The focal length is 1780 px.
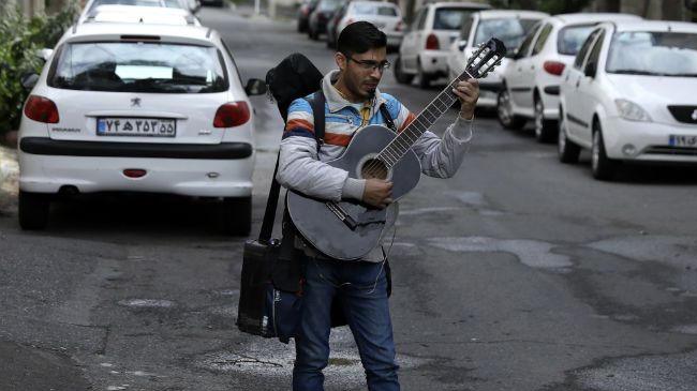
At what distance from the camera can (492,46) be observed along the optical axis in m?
6.23

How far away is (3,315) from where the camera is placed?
9.91 metres

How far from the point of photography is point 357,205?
6290 millimetres

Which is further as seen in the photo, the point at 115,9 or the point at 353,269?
the point at 115,9

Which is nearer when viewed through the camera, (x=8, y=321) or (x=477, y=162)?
(x=8, y=321)

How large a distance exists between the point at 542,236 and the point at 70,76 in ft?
12.8

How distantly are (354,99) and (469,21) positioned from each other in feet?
76.9

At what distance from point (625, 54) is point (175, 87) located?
754cm

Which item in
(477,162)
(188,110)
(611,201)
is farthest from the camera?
(477,162)

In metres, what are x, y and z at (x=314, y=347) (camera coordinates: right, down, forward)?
(-0.12, 0.55, 6.39)

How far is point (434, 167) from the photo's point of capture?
649 cm

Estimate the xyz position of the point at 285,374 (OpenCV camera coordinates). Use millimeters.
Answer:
(-312, 891, 8876)

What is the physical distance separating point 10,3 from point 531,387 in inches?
653

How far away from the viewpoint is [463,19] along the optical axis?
32323mm

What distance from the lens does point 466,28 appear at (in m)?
29.5

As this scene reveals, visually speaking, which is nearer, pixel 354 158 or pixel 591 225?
pixel 354 158

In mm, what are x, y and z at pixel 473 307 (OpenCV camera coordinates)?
(765, 689, 10909)

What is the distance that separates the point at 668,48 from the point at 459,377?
11.1m

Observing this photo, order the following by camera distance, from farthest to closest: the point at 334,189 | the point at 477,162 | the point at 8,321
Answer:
the point at 477,162 > the point at 8,321 > the point at 334,189

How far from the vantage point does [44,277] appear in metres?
11.3

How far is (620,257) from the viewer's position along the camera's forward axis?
13.1m

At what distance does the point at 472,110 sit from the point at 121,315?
4.62 meters

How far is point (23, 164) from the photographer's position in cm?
1301
